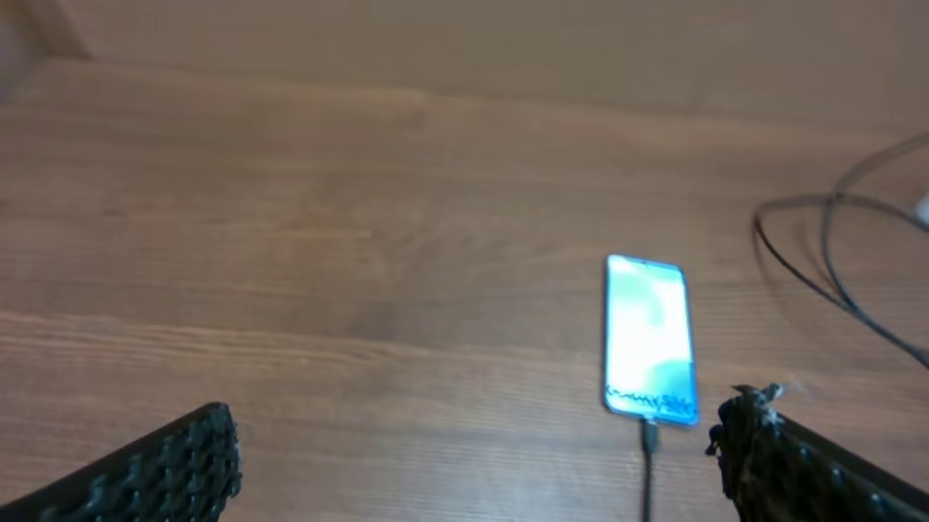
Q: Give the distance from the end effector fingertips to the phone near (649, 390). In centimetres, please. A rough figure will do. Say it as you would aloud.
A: thirty-four centimetres
